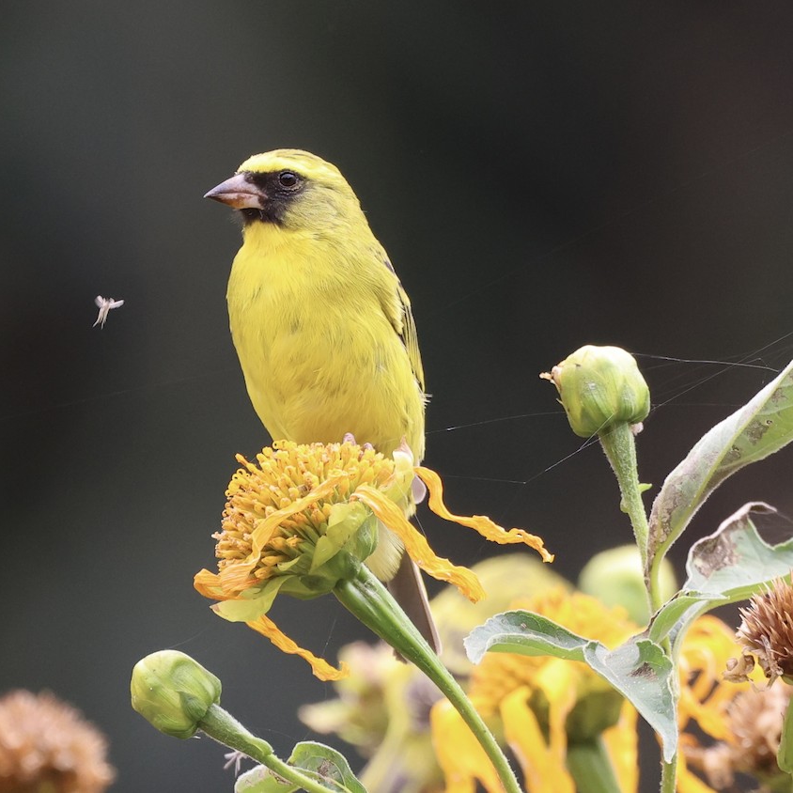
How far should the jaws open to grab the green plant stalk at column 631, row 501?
0.004 m
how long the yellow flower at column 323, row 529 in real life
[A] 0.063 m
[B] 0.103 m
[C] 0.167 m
A
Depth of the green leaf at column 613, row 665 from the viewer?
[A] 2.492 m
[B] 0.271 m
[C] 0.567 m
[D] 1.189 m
B
